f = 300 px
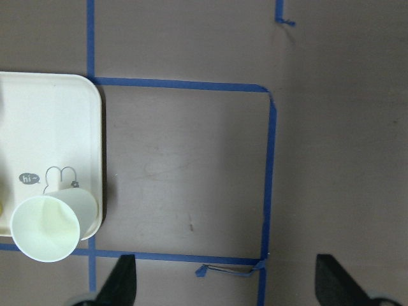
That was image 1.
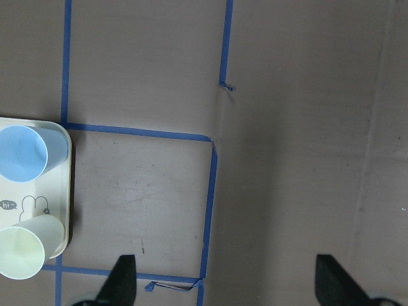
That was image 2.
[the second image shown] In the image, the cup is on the left.
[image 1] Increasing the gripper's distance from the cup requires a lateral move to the right.
